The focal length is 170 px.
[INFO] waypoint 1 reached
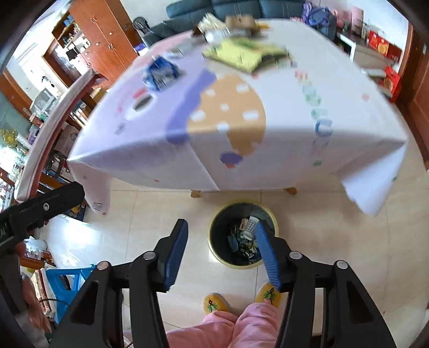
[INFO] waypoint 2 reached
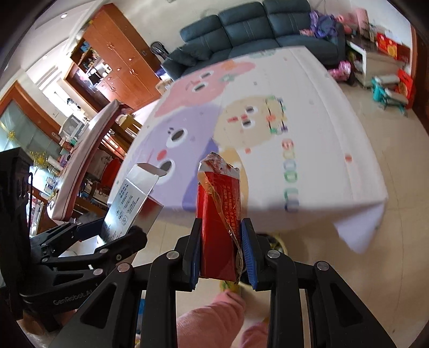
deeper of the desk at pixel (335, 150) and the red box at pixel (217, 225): desk
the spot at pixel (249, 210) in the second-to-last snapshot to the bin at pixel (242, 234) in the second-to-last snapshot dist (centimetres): 14.6
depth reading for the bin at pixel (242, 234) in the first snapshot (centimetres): 74.7
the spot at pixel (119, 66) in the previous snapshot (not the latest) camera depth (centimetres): 186.9
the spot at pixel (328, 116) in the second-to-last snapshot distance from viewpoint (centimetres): 15.1
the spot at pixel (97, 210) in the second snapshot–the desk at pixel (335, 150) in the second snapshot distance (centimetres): 158.7
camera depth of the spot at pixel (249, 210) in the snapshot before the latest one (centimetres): 67.7
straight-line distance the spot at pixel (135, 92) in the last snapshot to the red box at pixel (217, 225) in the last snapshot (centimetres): 337.0
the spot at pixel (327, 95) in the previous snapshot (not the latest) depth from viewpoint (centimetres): 16.4
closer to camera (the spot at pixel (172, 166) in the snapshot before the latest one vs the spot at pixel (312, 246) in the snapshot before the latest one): spot at pixel (172, 166) in the snapshot before the latest one
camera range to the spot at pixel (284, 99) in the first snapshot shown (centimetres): 17.5
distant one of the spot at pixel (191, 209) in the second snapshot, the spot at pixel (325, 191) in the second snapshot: spot at pixel (191, 209) in the second snapshot
